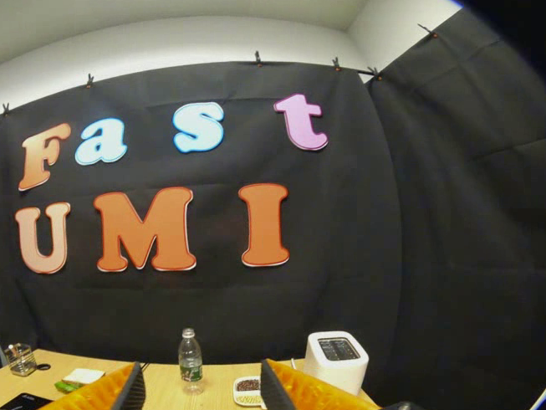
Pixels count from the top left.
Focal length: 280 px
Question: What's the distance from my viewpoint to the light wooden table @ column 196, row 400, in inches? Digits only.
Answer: 19.0

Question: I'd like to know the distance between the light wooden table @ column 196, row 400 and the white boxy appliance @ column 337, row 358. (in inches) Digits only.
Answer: 14.8

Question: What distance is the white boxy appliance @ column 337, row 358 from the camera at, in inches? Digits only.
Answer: 18.7

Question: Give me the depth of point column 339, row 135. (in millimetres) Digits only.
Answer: 1053

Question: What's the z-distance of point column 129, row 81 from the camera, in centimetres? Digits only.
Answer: 98.5

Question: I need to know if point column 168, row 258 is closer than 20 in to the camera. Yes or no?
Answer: no

